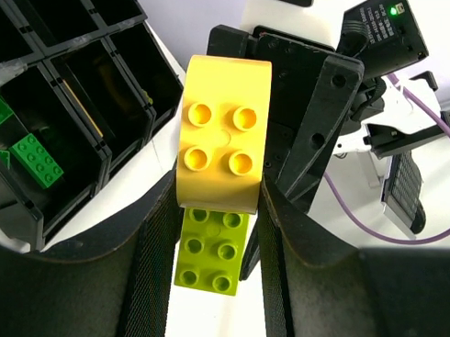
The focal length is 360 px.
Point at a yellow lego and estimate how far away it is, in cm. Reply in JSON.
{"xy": [227, 94], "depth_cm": 13.1}
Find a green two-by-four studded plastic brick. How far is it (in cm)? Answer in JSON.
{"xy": [28, 151], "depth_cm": 42.6}
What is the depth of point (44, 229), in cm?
37.7
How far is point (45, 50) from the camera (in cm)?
40.5
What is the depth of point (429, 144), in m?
1.02
